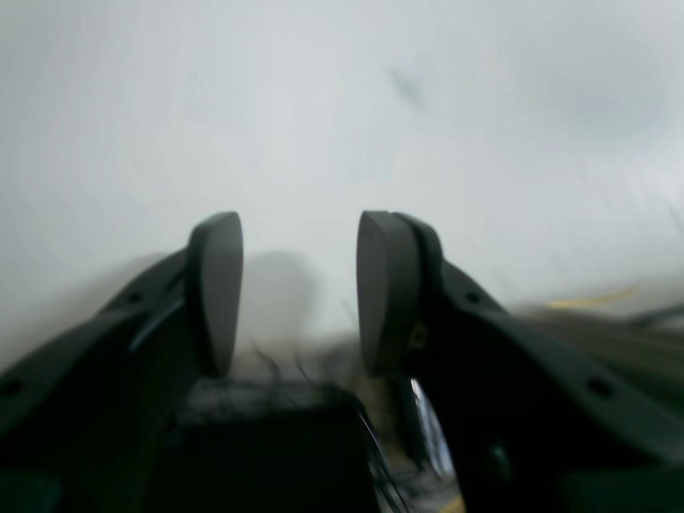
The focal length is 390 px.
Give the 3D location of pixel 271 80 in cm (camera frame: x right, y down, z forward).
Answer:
(-2.6, -6.3, 13.8)

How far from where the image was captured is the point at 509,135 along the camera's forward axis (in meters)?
0.147

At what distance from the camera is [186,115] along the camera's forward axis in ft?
0.452

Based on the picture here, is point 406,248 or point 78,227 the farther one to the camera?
point 78,227

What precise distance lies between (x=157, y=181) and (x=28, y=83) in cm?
6.5

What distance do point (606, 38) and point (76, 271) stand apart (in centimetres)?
21.5

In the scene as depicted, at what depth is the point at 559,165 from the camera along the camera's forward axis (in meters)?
0.149

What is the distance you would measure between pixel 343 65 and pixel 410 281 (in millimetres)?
92

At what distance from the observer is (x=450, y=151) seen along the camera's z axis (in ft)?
0.472

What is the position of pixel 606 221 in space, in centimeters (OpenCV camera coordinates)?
(9.9, -1.3, 15.4)

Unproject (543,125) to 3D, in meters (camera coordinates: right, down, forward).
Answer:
(0.073, -0.048, 0.148)

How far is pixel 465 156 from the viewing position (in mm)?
145

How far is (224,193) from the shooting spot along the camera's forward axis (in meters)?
0.138

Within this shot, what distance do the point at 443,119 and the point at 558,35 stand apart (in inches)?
2.10

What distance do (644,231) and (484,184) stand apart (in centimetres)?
6.6

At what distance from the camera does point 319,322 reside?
14.0 centimetres

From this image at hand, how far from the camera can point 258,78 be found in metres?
0.138

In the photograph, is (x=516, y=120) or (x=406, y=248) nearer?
(x=406, y=248)

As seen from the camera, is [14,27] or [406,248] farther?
[14,27]

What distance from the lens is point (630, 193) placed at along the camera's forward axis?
153 millimetres

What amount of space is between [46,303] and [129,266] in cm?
3.6
